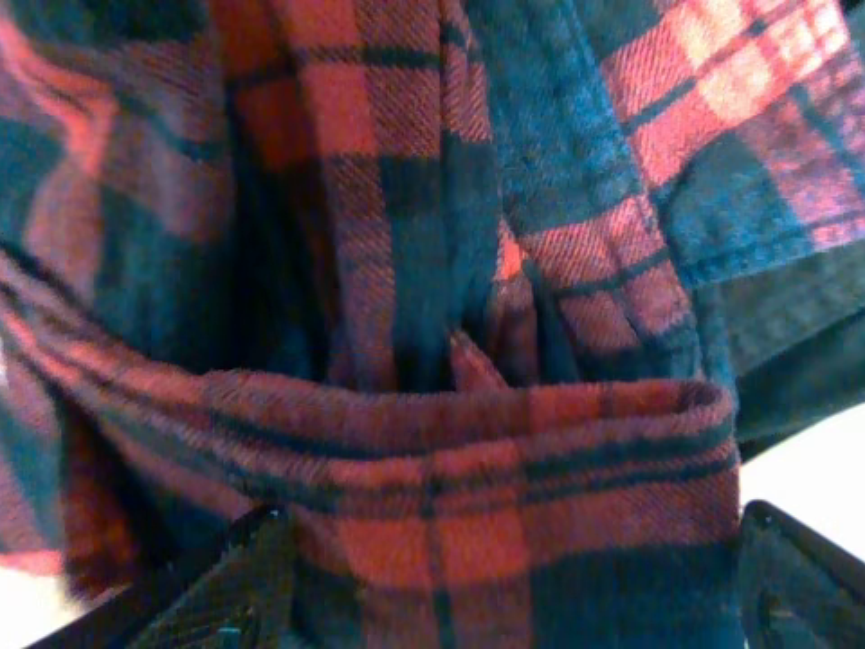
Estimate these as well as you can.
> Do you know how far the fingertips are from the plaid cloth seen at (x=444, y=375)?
Approx. 0.028 m
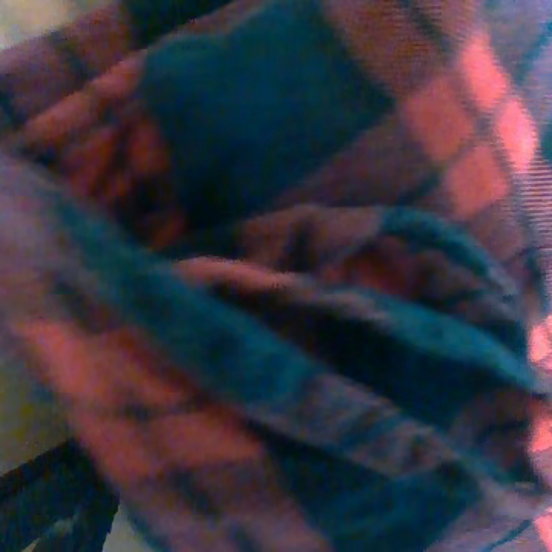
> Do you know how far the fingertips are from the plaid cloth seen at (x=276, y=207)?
Approx. 0.048 m
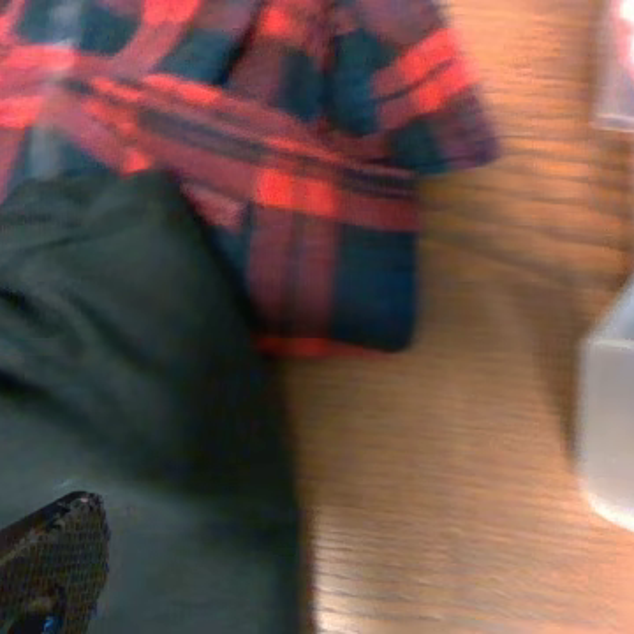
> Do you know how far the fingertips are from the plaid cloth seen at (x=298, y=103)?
Approx. 0.171 m
